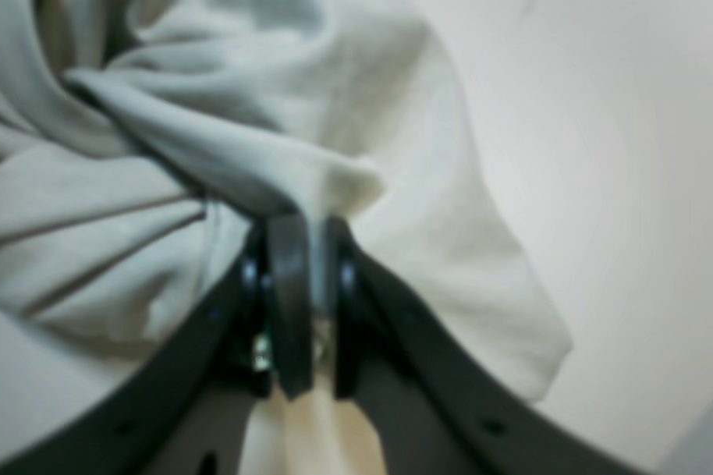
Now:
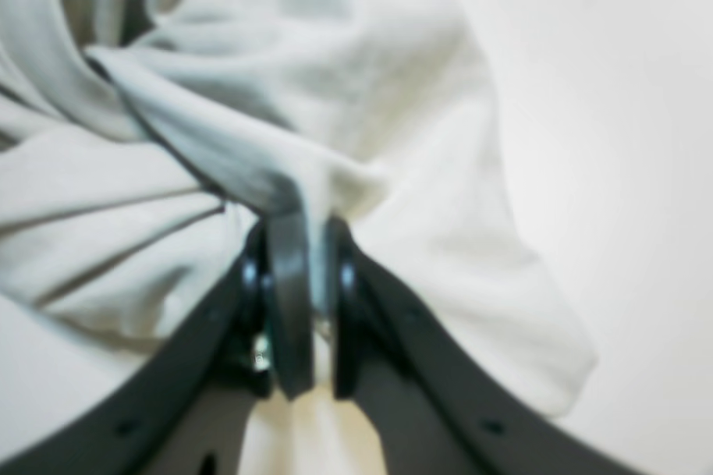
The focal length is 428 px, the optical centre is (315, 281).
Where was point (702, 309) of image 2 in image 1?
[667, 308]
